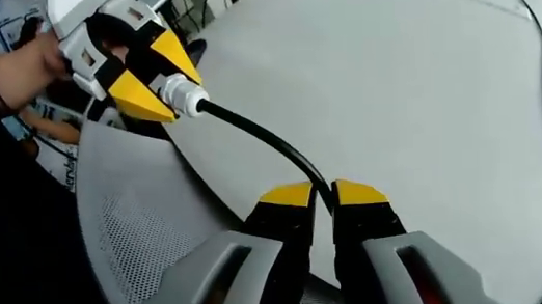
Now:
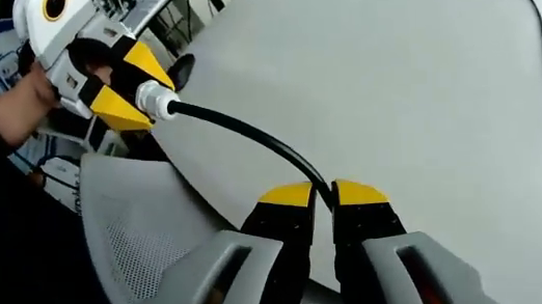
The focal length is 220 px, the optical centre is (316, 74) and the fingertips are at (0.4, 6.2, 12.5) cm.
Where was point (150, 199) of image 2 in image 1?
[149, 176]
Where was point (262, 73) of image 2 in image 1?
[272, 65]
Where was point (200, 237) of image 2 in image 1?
[200, 223]
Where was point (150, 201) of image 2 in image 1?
[149, 178]
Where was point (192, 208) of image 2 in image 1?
[191, 188]
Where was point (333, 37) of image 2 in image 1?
[344, 39]
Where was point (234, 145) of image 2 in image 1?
[239, 140]
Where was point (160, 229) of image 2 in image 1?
[158, 213]
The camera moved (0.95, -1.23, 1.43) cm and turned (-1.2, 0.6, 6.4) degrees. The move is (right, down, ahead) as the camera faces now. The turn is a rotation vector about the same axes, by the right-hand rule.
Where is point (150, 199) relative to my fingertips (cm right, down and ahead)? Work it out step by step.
Same point in image 1: (149, 176)
Lens distortion: too large to triangulate
Depth by eye: about 19.9 cm
Right of the camera: about -22.9 cm
Down from the camera: about 17.1 cm
Offset = (right, down, depth) - fingertips = (-22.9, 17.1, 19.9) - (0.4, 6.2, 12.5) = (-23.3, 10.9, 7.4) cm
Between the fingers? no
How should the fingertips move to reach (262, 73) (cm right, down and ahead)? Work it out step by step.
Same point in image 1: (272, 65)
Lens distortion: small
With the camera's turn undone = (272, 65) rotated by (1.2, -0.6, -6.4) degrees = (269, 65)
Disparity in y = 65 - 73 = -8 px, too small to triangulate
Depth by eye: about 35.4 cm
Right of the camera: about -8.9 cm
Down from the camera: about -0.3 cm
Offset = (right, down, depth) - fingertips = (-8.9, -0.3, 35.4) - (0.4, 6.2, 12.5) = (-9.3, -6.5, 22.9) cm
Between the fingers? no
